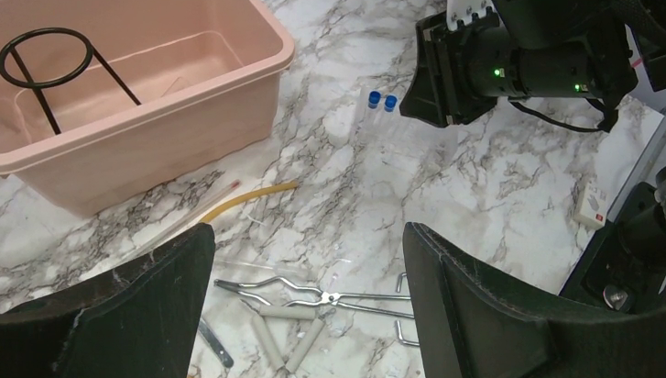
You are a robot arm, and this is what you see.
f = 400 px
> camera to the curved tan rubber tube at <249, 197> distance pls
Answer in inches. Just the number.
18.1
> Compare the depth of the spot at <148, 334> and the spot at <557, 266>; which is closer to the camera?
spot at <148, 334>
> i need the depth for the spot at <449, 205>
Answer in inches. Just the number.
19.2
> what is distance of the spot at <6, 362> to the camera
Answer in inches. Just the number.
2.0
> Let me check the distance from the spot at <449, 205> to the curved tan rubber tube at <249, 197>. Answer in inches. Just the number.
9.5
> the depth at the spot at <146, 231>? Answer in inches. Just the number.
16.8
> Please determine how far apart the spot at <6, 362> and the spot at <146, 231> are. Answer in inches. Just the number.
16.1
> How far does the spot at <67, 346> lie from the point of view of this shot? Answer in inches. Just the number.
2.5
